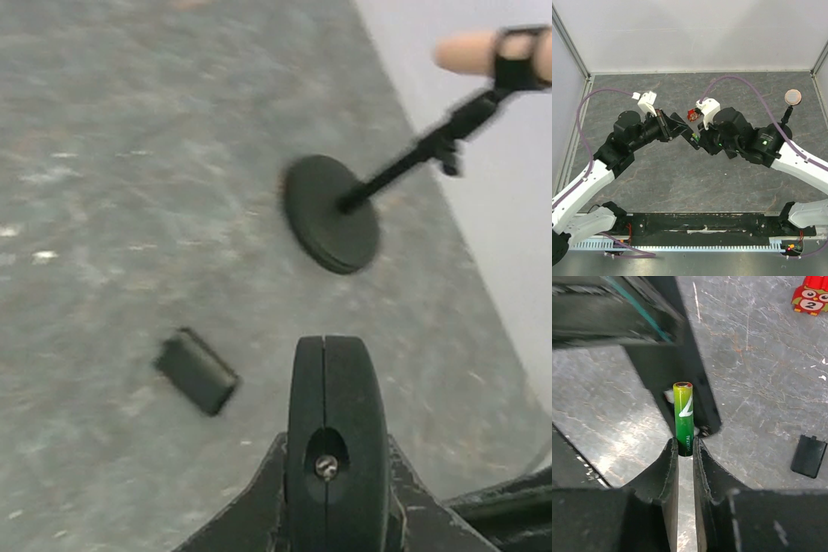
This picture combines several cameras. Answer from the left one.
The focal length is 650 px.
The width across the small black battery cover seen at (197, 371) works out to 4 centimetres.
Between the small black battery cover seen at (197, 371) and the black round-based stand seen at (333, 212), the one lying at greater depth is the black round-based stand.
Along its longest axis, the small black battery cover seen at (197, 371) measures 6 centimetres.
